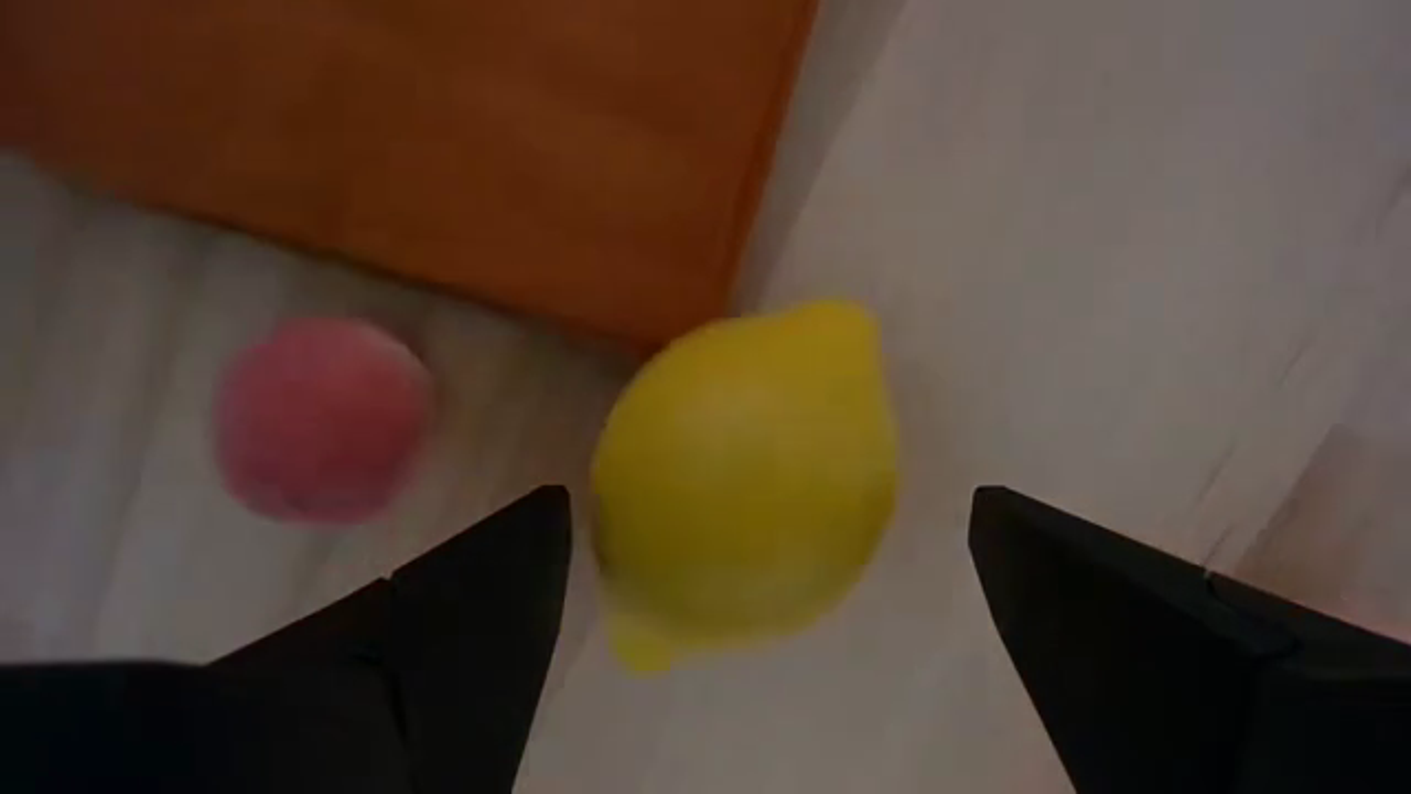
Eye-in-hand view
<question>Measuring each object's horizontal distance from the right edge of the image, which is farther, the orange-brown wedge near x=442, y=133 or the yellow lemon near x=746, y=479?</question>
<answer>the orange-brown wedge</answer>
<question>In a top-to-bottom list of what's in the photo, would the yellow lemon near x=746, y=479 be placed after the orange-brown wedge near x=442, y=133?</question>
<answer>yes</answer>
<question>Scanning the photo bottom row first and moving up, which gets encountered earlier, the orange-brown wedge near x=442, y=133 or the yellow lemon near x=746, y=479?</question>
<answer>the yellow lemon</answer>
<question>Suppose the yellow lemon near x=746, y=479 is pushed on its right side, camera view. Does it slide toward the orange-brown wedge near x=442, y=133?</question>
<answer>yes</answer>
